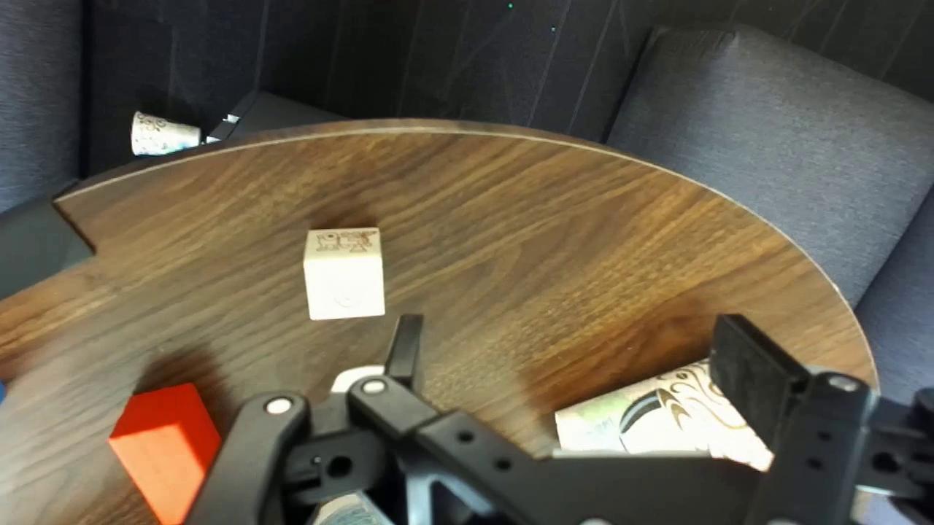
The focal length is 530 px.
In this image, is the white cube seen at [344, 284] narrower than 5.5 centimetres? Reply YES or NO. YES.
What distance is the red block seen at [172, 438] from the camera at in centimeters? 23.3 centimetres.
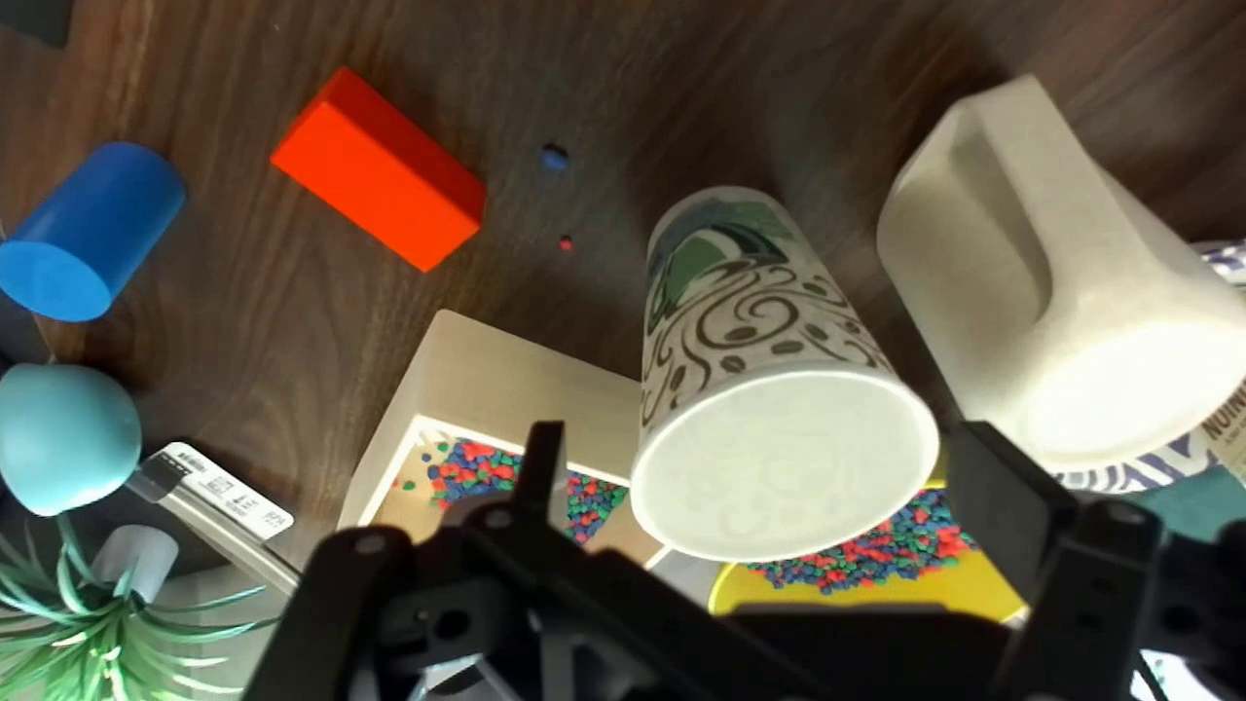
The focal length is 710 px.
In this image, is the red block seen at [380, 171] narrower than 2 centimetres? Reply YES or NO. NO.
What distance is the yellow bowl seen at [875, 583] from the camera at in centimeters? 42.4 centimetres.
